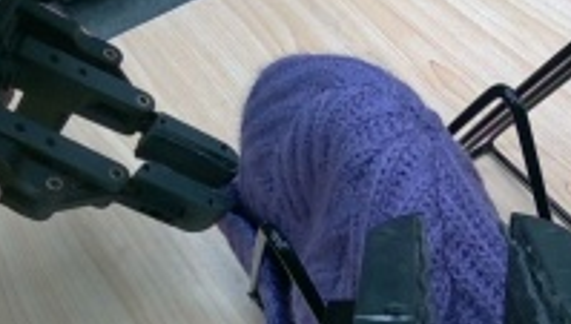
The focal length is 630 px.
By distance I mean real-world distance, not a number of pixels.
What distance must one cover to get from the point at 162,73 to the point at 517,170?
241 millimetres

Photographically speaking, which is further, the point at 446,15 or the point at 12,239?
the point at 446,15

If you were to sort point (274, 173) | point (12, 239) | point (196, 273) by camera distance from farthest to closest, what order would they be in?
point (12, 239)
point (196, 273)
point (274, 173)

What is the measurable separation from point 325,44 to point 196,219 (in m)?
0.208

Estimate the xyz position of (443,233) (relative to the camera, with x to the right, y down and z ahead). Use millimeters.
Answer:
(35, 16, 136)

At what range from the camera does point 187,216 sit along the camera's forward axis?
0.853ft

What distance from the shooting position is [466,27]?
1.369 ft

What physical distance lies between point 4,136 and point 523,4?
335 millimetres

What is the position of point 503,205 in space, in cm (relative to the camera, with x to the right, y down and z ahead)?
(11.8, 2.3, 32.5)

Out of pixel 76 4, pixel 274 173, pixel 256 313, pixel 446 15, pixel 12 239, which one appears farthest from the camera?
pixel 76 4

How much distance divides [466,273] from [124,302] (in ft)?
0.789

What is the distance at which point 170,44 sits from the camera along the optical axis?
457 millimetres

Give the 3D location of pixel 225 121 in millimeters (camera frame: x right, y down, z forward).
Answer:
(-35, -24, 402)

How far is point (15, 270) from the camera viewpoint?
1.183ft

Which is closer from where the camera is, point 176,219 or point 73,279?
point 176,219

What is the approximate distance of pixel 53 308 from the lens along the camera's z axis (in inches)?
13.43

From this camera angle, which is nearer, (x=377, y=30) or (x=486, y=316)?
(x=486, y=316)

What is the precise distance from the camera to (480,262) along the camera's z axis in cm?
13.2

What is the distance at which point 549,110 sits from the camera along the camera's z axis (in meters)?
0.359

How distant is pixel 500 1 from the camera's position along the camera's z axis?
0.428 m

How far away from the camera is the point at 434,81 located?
1.284 ft

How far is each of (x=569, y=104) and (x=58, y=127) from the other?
0.274 meters
